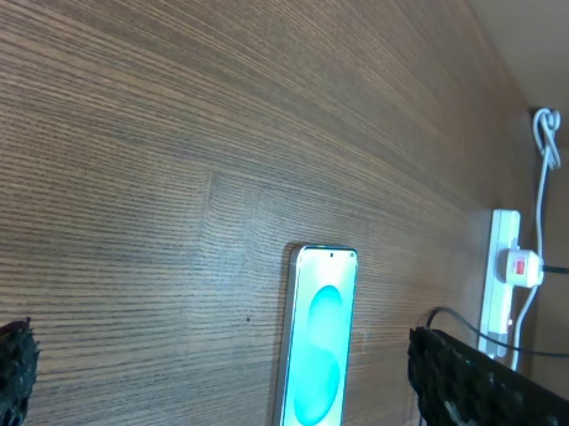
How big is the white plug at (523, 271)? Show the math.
True size: about 4.7 cm
Endpoints: (522, 285), (527, 250)
Size in pixels = sqrt((527 - 522)^2 + (285 - 250)^2) = 35 px
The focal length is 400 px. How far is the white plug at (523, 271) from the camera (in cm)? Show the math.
Distance from the camera = focal length * true size / size in pixels = 400 * 4.7 / 35 = 53.7 cm
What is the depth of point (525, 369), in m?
0.778
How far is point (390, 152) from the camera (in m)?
0.343
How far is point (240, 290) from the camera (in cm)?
22.3
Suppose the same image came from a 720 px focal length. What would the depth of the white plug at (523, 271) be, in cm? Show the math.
Distance from the camera = focal length * true size / size in pixels = 720 * 4.7 / 35 = 96.7 cm
